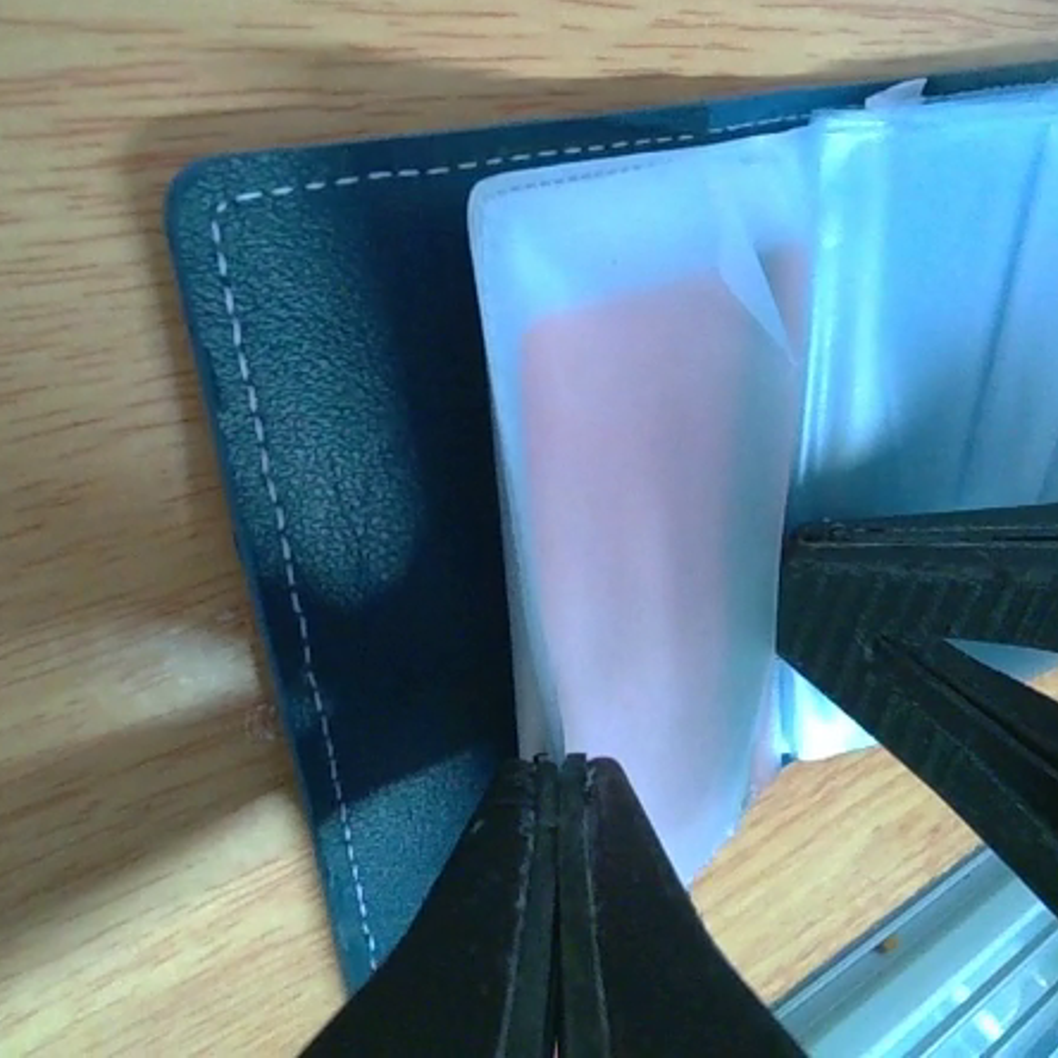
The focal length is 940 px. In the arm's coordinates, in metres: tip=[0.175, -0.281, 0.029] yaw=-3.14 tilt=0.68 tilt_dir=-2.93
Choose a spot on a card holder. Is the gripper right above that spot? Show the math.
Card holder: at (318, 258)
Spot straight below the gripper: (462, 727)
Gap right in the image ≈ -0.013 m
Gap up in the image ≈ 0.054 m
Image right, in the arm's axes = (cos(yaw), sin(yaw)) = (cos(-3.14), sin(-3.14)) = (-1.000, -0.002)
Image up, in the arm's axes = (-sin(yaw), cos(yaw)) = (0.002, -1.000)
Move = gap right × image right + gap up × image up = -0.013 × (-1.000, -0.002) + 0.054 × (0.002, -1.000) = (0.013, -0.054) m
Goal = tip + move = (0.175, -0.281) + (0.013, -0.054) = (0.188, -0.335) m
Length of the move = √(0.013² + (-0.054)²) = 0.056 m
Lined up (within 0.02 m)? 0.056 ≥ 0.02, so no
